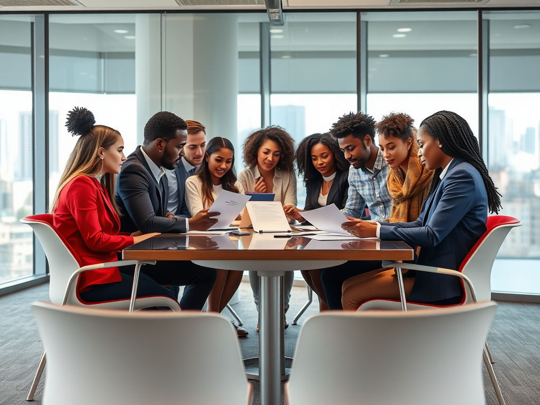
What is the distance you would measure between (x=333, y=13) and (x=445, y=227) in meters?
3.47

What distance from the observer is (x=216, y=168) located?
3520mm

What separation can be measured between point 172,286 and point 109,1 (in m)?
3.26

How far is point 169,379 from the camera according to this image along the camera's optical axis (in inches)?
39.0

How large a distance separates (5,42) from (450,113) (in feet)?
15.8

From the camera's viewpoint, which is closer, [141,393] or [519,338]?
[141,393]

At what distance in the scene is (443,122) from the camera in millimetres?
2316

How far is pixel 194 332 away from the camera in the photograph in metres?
0.94

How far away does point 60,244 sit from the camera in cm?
216

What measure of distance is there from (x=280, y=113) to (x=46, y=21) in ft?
9.31

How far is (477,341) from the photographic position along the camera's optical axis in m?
1.03

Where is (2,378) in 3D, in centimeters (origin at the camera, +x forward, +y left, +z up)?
(273, 157, -103)

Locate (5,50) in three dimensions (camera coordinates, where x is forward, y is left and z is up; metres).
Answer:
(5.02, 2.86, 1.64)

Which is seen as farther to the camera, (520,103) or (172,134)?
(520,103)

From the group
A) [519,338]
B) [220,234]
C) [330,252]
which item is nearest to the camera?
[330,252]

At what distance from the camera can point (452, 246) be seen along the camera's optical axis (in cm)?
221

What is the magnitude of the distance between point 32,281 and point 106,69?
248cm

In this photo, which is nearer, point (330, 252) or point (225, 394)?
point (225, 394)

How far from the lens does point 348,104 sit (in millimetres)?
4918

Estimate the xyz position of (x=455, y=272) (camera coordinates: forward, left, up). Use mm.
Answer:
(1945, -776, -295)

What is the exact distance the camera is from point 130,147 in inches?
197

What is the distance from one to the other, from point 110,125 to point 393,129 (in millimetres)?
3316

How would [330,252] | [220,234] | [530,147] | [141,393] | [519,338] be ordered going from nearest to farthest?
[141,393]
[330,252]
[220,234]
[519,338]
[530,147]
